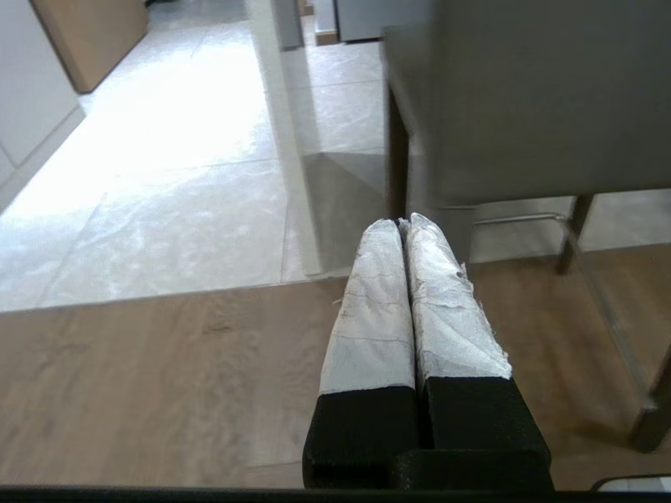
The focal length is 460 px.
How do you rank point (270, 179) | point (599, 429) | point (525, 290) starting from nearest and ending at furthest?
point (599, 429) → point (525, 290) → point (270, 179)

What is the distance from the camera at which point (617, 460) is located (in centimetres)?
72.1

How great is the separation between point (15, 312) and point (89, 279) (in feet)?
0.575

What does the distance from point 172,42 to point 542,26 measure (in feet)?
9.044

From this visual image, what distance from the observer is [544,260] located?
3.508 ft

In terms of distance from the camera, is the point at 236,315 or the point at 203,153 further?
the point at 203,153

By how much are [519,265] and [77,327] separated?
1.052 m

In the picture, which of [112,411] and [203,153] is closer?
[112,411]

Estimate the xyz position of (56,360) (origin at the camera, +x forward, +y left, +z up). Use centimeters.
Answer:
(101.3, 60.7, -23.8)

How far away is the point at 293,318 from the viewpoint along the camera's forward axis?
3.356ft

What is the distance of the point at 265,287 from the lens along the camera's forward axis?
1.104m

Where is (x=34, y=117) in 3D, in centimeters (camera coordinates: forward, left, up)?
(166.7, 107.1, 47.8)

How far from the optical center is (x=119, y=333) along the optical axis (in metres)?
1.048

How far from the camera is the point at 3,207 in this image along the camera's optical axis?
1.475m

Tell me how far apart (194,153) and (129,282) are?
0.637 meters

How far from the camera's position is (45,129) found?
1715mm

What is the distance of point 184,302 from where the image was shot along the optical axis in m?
1.099

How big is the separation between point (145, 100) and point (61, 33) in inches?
17.49

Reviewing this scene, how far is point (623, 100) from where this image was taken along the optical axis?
1.106 ft

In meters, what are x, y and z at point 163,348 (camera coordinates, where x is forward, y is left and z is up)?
(1.003, 0.372, -0.212)

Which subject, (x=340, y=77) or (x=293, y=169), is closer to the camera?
(x=293, y=169)

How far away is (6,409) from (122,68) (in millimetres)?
1952

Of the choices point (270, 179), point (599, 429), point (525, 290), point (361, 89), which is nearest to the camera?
point (599, 429)
